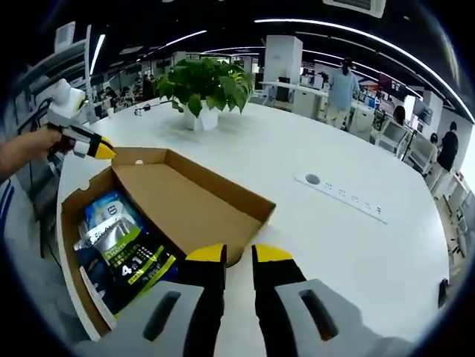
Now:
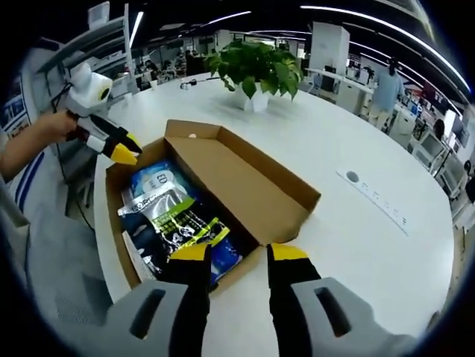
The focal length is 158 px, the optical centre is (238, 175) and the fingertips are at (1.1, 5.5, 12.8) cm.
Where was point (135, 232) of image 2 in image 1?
[89, 267]
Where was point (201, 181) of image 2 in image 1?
[143, 210]
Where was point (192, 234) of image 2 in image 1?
[139, 266]
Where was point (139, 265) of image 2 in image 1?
[97, 299]
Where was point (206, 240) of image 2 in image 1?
[153, 270]
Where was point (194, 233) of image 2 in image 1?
[141, 264]
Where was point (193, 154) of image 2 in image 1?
[137, 183]
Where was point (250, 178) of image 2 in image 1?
[196, 200]
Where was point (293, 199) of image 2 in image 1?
[246, 213]
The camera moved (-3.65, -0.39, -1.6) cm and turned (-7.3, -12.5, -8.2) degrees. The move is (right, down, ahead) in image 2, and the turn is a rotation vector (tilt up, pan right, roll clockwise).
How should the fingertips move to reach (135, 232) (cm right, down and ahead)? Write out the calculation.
Match in image 1: (89, 267)
Lens distortion: too large to triangulate
Estimated depth ≈ 17.8 cm
Right of the camera ≈ -14.7 cm
Down from the camera ≈ 8.1 cm
Offset = (right, down, depth) − fingertips = (-14.7, 8.1, 17.8) − (1.1, 5.5, 12.8) = (-15.8, 2.6, 5.0) cm
Would the fingertips close on that exact spot? no
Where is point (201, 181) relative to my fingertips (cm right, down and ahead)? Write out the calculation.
Match in image 1: (143, 210)
Lens distortion: too large to triangulate
Estimated depth ≈ 21.7 cm
Right of the camera ≈ -5.2 cm
Down from the camera ≈ 0.7 cm
Offset = (right, down, depth) − fingertips = (-5.2, 0.7, 21.7) − (1.1, 5.5, 12.8) = (-6.3, -4.8, 8.9) cm
Would the fingertips close on that exact spot? no
